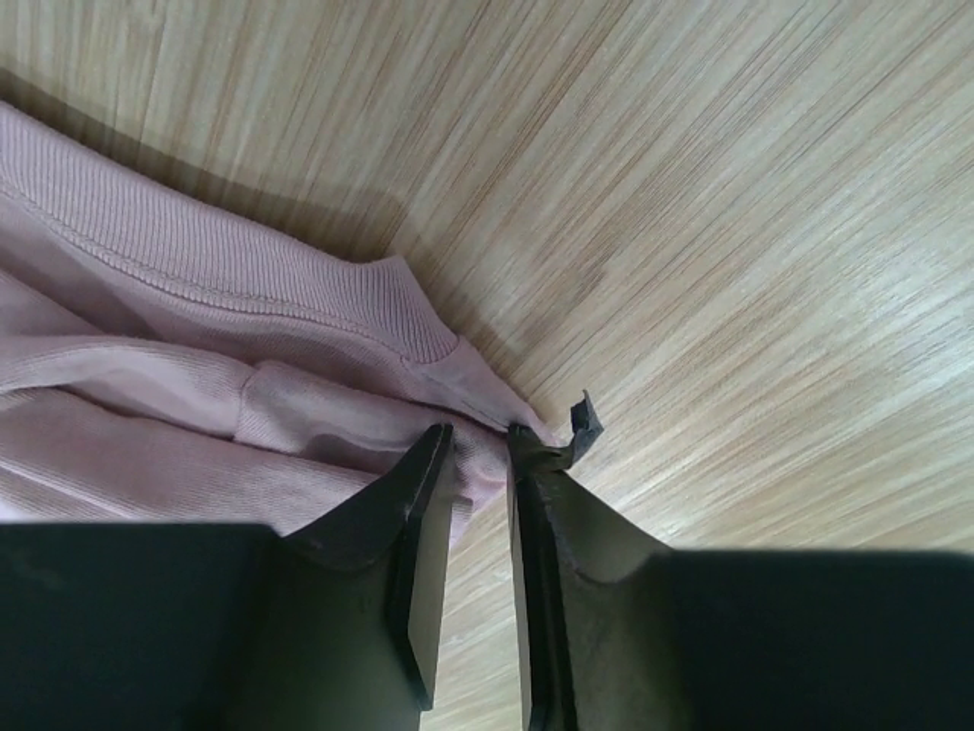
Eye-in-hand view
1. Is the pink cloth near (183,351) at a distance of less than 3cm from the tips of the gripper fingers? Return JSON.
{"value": false}
